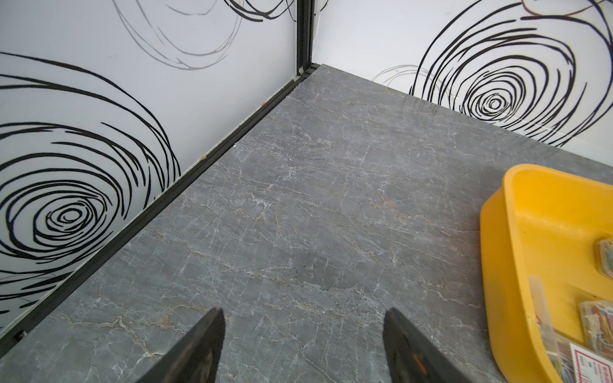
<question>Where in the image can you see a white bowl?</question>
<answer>I can't tell, because I don't see any white bowl.</answer>
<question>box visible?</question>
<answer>Yes.</answer>
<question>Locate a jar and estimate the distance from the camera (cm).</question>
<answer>I can't find the jar in this picture.</answer>
